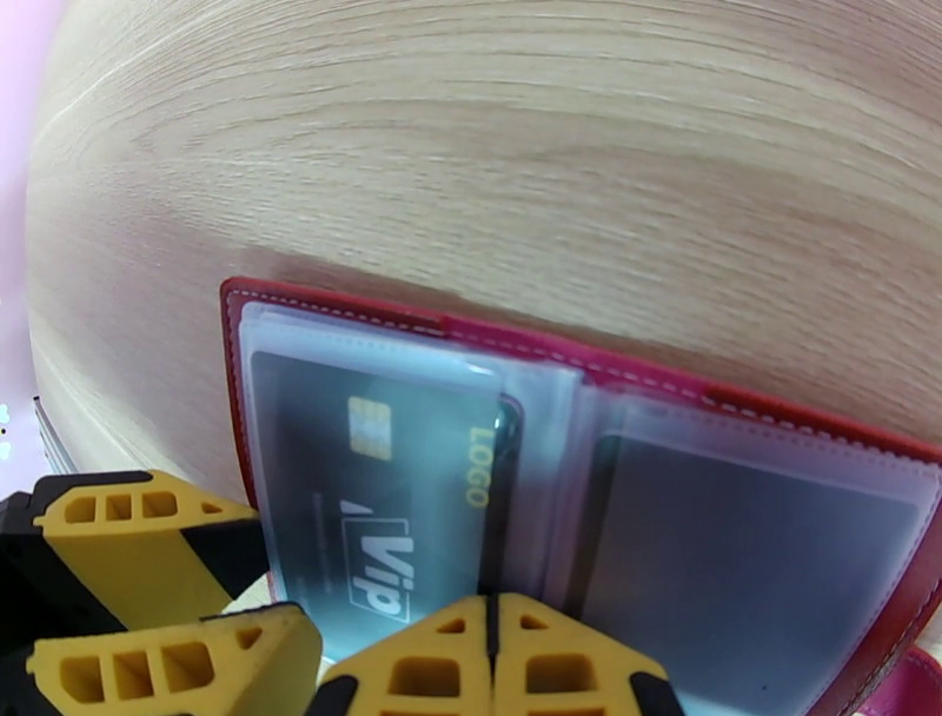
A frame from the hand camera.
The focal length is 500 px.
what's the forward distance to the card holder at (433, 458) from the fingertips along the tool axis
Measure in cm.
Roughly 1.0 centimetres ahead of the tips.
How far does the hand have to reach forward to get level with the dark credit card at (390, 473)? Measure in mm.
12 millimetres ahead.
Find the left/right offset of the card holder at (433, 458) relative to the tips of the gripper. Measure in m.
About 0.012 metres to the left, I think.
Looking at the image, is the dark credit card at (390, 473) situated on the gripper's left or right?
Easy: left.
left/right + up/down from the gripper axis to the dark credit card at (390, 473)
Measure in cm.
You'd move 2.0 centimetres to the left and 2.7 centimetres up.
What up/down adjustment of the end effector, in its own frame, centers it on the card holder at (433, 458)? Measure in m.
For the arm to point straight at the card holder at (433, 458), its up/down shift in the tool frame is 0.033 metres up.
